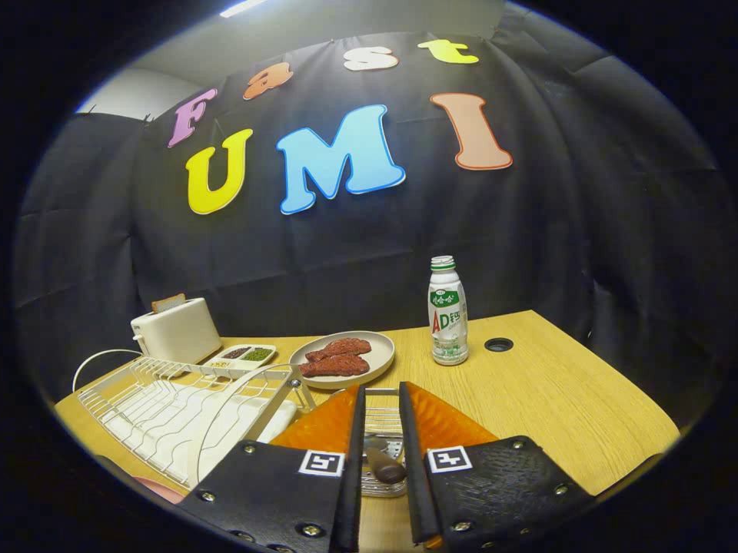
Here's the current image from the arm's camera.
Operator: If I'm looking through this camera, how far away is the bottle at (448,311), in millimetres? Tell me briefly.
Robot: The distance between the lens and the bottle at (448,311) is 355 millimetres.
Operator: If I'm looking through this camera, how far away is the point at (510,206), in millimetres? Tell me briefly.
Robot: The distance between the lens and the point at (510,206) is 525 millimetres.
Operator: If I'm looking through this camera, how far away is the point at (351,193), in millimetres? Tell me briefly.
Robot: The distance between the lens and the point at (351,193) is 581 millimetres.
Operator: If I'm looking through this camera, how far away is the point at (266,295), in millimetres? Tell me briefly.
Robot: The distance between the lens and the point at (266,295) is 653 millimetres.
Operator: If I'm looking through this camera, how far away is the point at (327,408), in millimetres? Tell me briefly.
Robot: The distance between the lens and the point at (327,408) is 109 millimetres.
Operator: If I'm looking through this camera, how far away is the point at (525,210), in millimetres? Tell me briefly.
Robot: The distance between the lens and the point at (525,210) is 521 millimetres.
